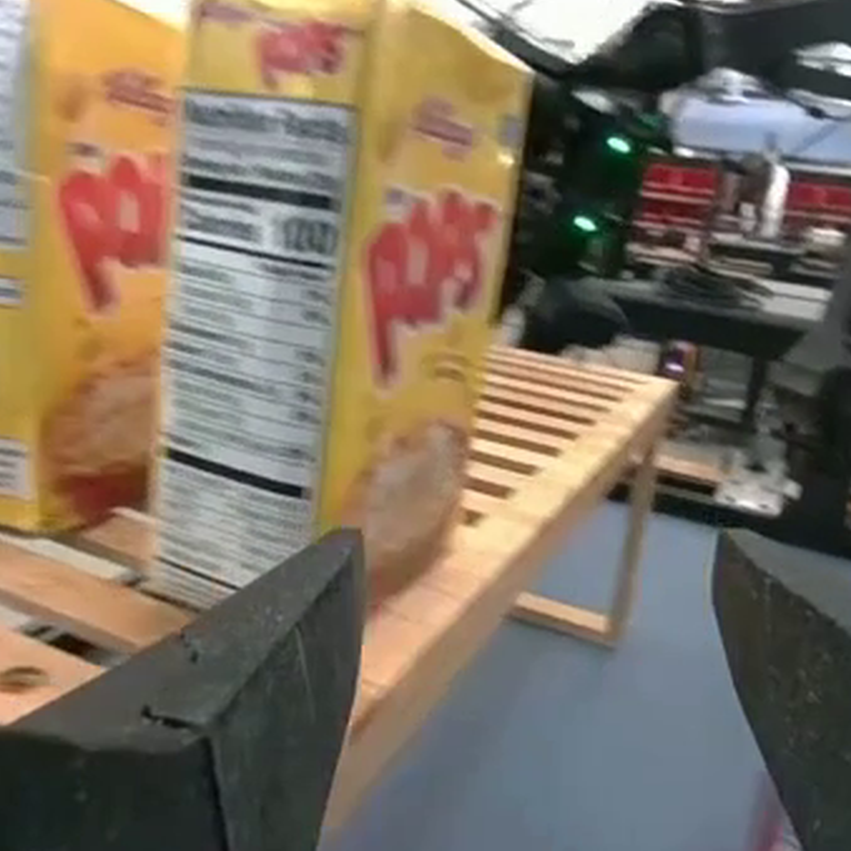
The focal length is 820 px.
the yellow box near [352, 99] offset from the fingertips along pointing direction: 0.04 meters
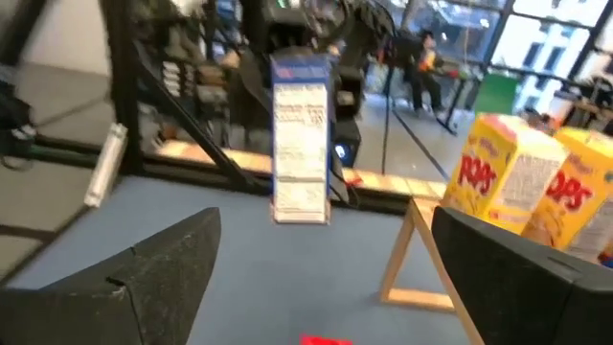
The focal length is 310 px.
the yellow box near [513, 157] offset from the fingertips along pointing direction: 0.13 meters
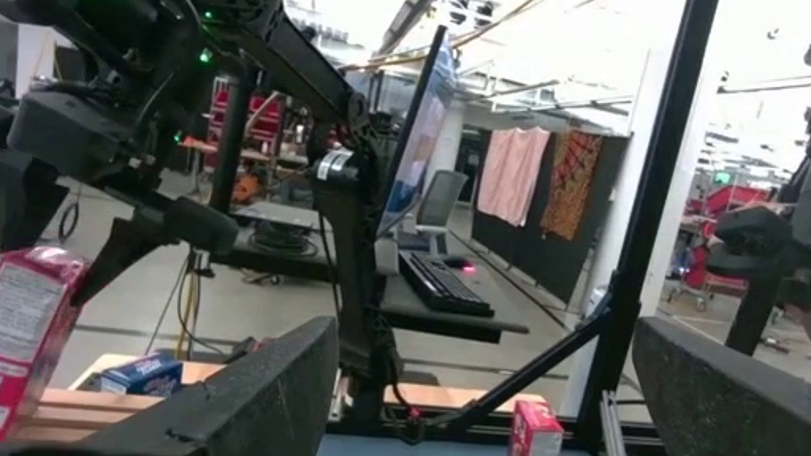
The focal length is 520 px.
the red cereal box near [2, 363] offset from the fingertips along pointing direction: 0.18 meters
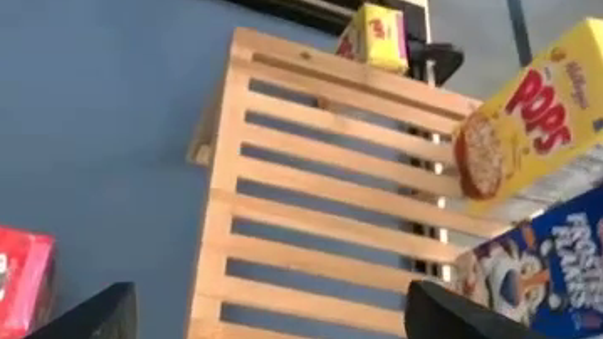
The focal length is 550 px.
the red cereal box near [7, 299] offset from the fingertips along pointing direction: 0.19 meters
